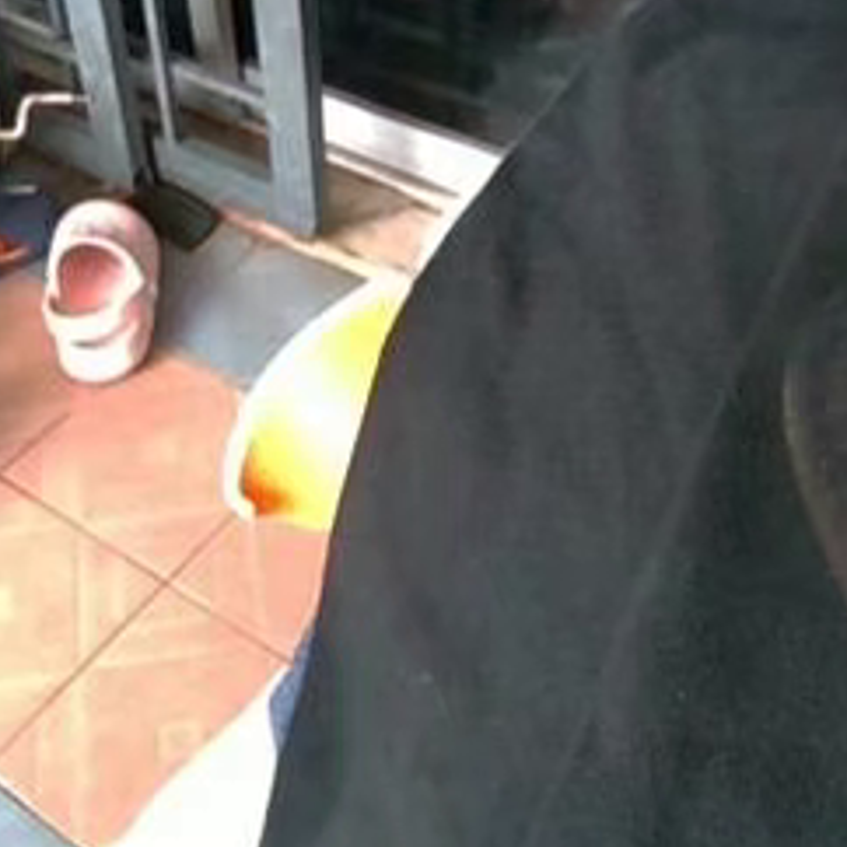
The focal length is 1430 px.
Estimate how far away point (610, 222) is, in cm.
17.3
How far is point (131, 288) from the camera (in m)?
1.16
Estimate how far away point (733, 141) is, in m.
0.16
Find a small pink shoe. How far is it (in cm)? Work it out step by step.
Position in the image: (89, 281)
Edge pixels: (101, 201), (101, 383)
Apparent span = 383 - 201 = 182 px
Actual span ~ 15.6 cm
Depth = focal length * actual span / apparent span = 1430 * 15.6 / 182 = 122.6 cm
